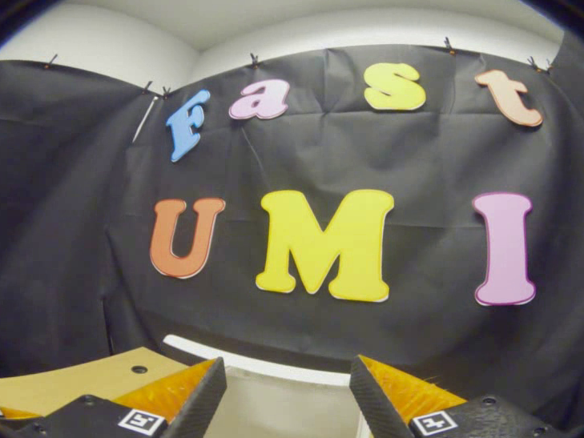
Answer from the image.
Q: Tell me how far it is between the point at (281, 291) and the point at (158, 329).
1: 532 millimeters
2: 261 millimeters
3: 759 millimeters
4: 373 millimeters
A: 1: 532 millimeters
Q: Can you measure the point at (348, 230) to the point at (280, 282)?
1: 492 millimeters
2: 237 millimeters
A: 2: 237 millimeters
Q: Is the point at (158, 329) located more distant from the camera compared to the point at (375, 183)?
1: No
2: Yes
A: 2: Yes
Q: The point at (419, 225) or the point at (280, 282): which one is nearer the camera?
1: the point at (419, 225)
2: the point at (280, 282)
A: 1: the point at (419, 225)
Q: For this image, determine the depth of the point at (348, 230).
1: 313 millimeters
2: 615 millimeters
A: 2: 615 millimeters
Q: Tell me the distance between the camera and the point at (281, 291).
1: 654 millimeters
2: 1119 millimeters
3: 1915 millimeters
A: 1: 654 millimeters
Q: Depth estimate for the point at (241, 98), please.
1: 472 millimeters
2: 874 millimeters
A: 2: 874 millimeters
